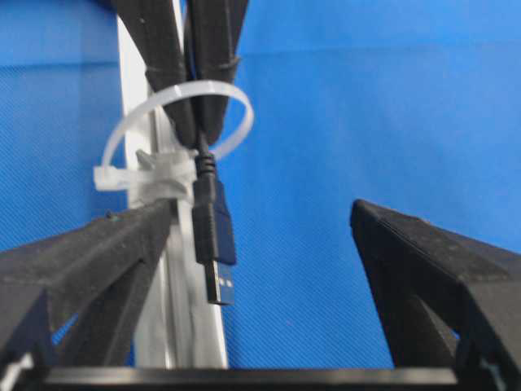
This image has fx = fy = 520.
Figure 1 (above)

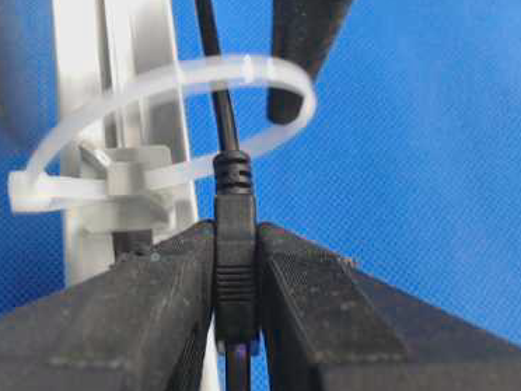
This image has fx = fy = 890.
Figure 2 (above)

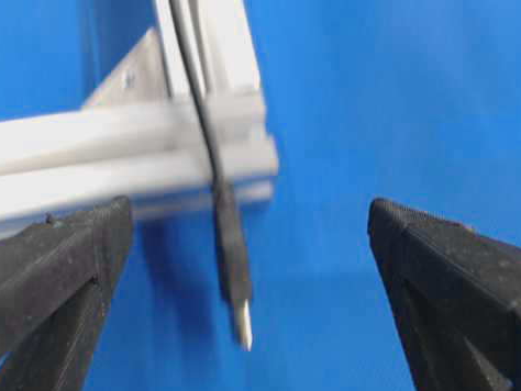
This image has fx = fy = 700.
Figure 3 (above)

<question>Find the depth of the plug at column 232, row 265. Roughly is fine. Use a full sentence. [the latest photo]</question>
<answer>The scene depth at the plug at column 232, row 265 is 8 inches.</answer>
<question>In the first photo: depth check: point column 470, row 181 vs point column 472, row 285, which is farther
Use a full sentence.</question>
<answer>Ranking point column 470, row 181 and point column 472, row 285 by depth, the farther comes out as point column 470, row 181.</answer>
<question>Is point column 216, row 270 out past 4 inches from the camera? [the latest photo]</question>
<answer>yes</answer>
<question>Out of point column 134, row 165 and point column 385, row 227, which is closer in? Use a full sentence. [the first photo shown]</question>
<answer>Of point column 134, row 165 and point column 385, row 227, the one in front from the camera's view is point column 385, row 227.</answer>
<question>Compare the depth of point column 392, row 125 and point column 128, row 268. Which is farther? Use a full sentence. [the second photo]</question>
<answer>For point column 392, row 125 versus point column 128, row 268, the deeper object is point column 392, row 125.</answer>
